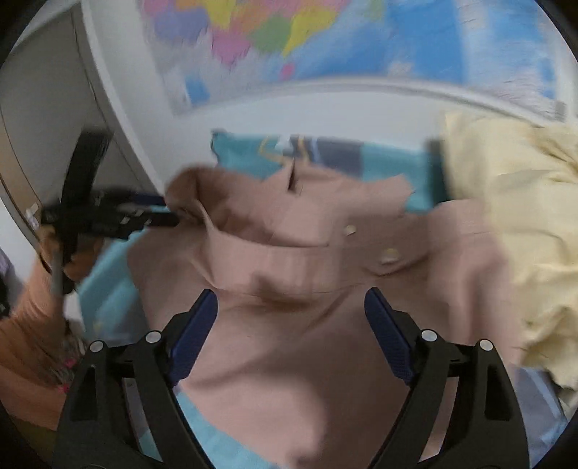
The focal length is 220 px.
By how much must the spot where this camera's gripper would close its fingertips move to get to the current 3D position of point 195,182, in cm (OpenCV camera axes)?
(-12.4, -10.3, 13.9)

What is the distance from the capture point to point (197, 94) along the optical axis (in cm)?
46.5

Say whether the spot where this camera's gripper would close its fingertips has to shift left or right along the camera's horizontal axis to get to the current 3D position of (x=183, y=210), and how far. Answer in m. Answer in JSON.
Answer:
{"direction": "left", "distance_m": 0.134}

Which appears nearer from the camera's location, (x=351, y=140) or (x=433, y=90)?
(x=433, y=90)

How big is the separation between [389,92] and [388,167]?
113 mm

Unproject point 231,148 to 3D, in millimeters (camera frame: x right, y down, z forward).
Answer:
(-150, -214, 521)

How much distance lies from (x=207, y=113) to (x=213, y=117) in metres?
0.031

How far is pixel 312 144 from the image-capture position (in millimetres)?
371

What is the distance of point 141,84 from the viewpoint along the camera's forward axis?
575 millimetres

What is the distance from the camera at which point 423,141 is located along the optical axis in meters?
0.253

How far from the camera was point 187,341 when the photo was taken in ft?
0.234

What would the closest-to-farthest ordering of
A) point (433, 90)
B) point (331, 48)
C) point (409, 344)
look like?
point (409, 344)
point (433, 90)
point (331, 48)

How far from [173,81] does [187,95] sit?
0.257 feet

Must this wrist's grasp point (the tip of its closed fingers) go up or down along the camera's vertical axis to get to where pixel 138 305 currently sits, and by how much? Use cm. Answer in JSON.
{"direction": "down", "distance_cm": 7.1}

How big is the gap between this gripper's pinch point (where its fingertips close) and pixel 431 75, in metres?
0.289

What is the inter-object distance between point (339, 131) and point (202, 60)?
0.364 metres

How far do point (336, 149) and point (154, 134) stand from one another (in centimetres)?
90.0

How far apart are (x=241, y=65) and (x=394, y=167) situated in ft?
1.105

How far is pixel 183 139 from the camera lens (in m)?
0.677

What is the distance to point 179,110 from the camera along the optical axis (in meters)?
0.564

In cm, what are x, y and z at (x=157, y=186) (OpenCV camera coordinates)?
(-83.2, -29.2, 120.4)

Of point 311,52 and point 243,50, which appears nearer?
point 311,52

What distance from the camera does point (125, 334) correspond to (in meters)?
0.227

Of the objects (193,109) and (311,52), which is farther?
(193,109)

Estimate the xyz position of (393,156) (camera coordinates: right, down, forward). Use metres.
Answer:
(0.149, -0.111, 0.286)

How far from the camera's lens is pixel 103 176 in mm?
927

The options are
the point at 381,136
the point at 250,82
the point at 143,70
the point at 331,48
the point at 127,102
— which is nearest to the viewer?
the point at 331,48
